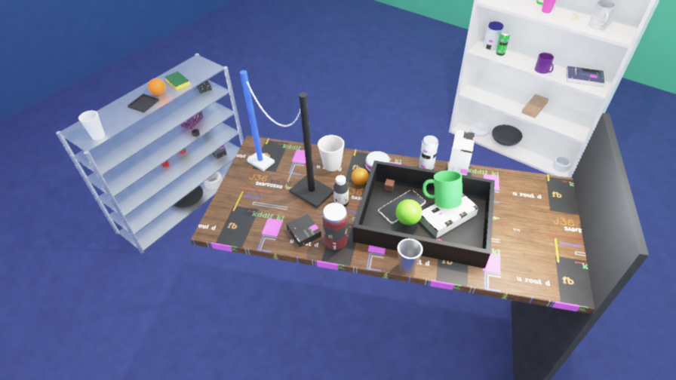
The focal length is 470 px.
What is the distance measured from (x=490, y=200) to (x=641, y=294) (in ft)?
4.52

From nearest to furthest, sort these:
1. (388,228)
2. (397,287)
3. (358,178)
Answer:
(388,228), (358,178), (397,287)

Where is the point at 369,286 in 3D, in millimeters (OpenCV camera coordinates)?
(157, 481, 2345)

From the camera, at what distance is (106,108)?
2206 mm

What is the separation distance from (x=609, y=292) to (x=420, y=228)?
53.5 centimetres

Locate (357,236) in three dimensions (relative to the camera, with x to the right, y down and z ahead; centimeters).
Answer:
(5.9, 14.1, 142.7)

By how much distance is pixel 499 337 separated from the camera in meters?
2.15

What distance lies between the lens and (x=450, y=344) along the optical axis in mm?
2125

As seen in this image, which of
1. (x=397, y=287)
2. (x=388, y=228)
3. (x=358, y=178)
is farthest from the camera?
(x=397, y=287)

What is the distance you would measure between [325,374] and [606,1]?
216.7 centimetres

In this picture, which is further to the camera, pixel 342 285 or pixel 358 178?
pixel 342 285

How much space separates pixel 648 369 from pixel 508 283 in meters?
1.21

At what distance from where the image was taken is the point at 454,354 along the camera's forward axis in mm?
2094

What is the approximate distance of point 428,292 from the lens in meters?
2.31

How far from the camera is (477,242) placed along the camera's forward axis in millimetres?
1439

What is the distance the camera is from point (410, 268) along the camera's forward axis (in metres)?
1.34

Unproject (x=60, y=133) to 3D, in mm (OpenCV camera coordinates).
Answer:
(-1231, -250, 2083)

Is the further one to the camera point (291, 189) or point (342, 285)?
point (342, 285)

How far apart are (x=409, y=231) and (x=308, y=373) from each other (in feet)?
3.13

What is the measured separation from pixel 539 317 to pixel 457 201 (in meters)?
0.68

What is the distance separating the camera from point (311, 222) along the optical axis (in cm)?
147.5

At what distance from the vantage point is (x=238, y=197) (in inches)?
62.81
